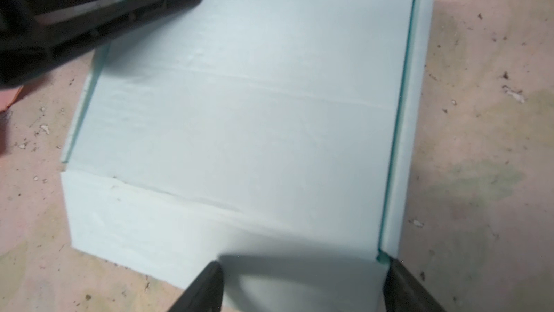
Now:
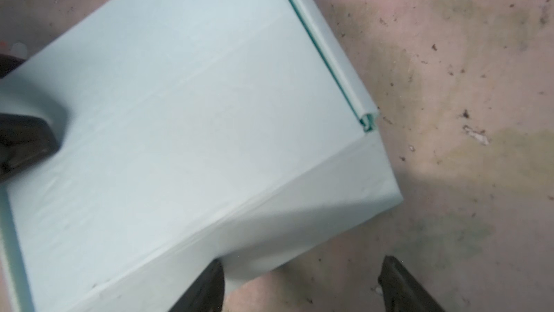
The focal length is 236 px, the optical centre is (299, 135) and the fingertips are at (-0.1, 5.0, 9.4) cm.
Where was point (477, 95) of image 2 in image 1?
[517, 60]
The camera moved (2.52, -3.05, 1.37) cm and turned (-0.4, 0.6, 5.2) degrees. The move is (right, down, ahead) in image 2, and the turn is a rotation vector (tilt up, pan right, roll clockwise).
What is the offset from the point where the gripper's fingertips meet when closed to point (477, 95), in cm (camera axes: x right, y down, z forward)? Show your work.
Match in image 1: (517, 60)
Lens distortion: small
Without the rotation = (517, 60) rotated by (0.4, -0.6, -5.2) degrees = (505, 40)
Parallax in y = 40 − 95 = -55 px
Pixels from centre = 40 − 135 = -95 px
Depth = (focal length × move down − pixels from centre × move ahead) ÷ parallax = (236 × (-3.05) − (-95) × 1.37) ÷ (-55) = (-719.8 − (-130.15)) ÷ (-55) = -589.65 ÷ (-55) = 10.7 cm
Right of the camera = (x − centre x) × depth ÷ focal length = (477 − 299) × 10.7 ÷ 236 = 8.1 cm
Down from the camera = (y − centre y) × depth ÷ focal length = (95 − 135) × 10.7 ÷ 236 = -1.8 cm
Offset = (right, down, depth) − fingertips = (8.1, -1.8, 10.7) − (-0.1, 5.0, 9.4) = (8.2, -6.8, 1.3) cm
Between the fingers? no
